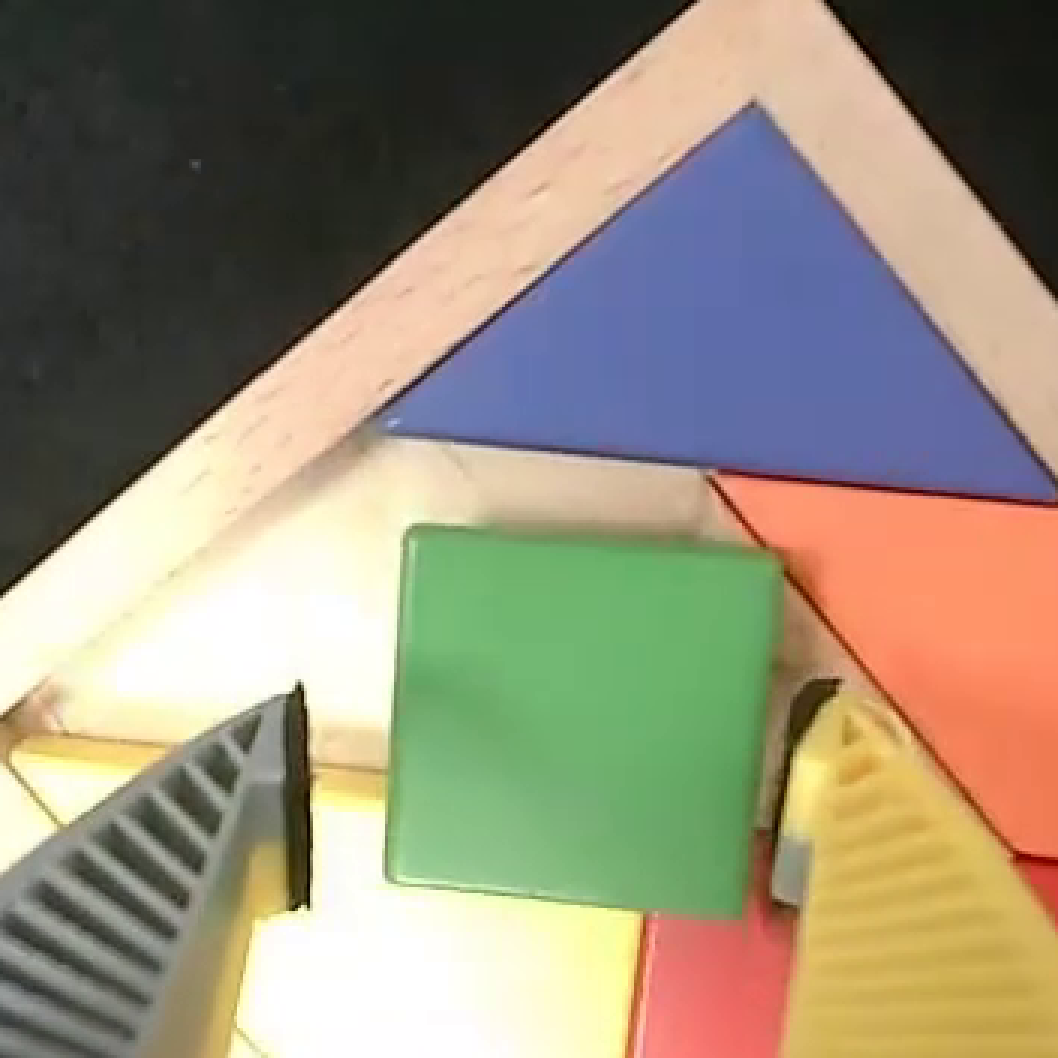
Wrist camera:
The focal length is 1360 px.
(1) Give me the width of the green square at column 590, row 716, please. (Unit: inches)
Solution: 1.4 in
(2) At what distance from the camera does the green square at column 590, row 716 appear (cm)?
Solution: 12.9 cm
